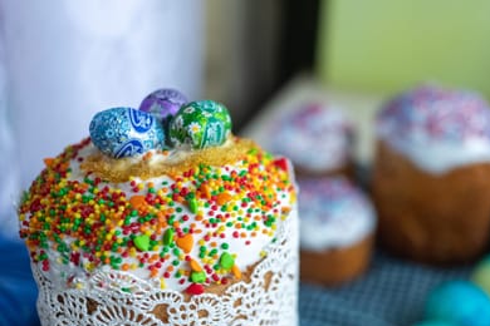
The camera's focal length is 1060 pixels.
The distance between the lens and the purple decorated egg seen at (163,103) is 0.479m.
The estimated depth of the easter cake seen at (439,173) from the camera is 0.694m.
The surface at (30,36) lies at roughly 0.589m from the camera.
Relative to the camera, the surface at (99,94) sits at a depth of 0.633m.
